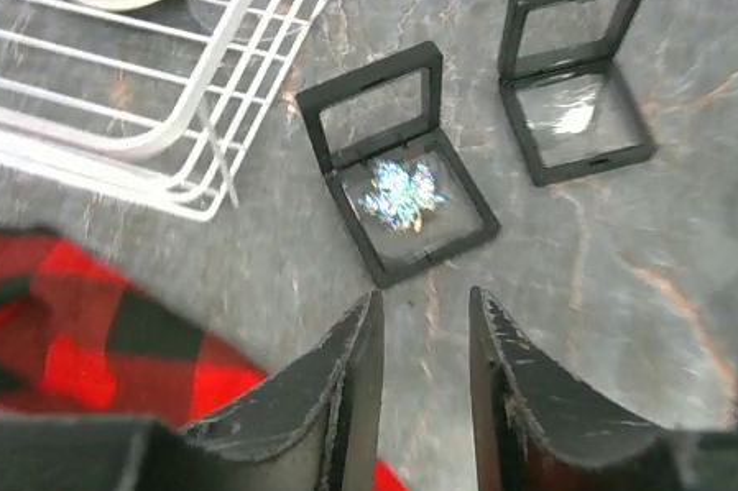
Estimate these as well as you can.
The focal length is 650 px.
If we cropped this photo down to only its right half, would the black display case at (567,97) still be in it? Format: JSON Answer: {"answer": "yes"}
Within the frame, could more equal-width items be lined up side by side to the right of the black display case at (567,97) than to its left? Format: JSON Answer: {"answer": "no"}
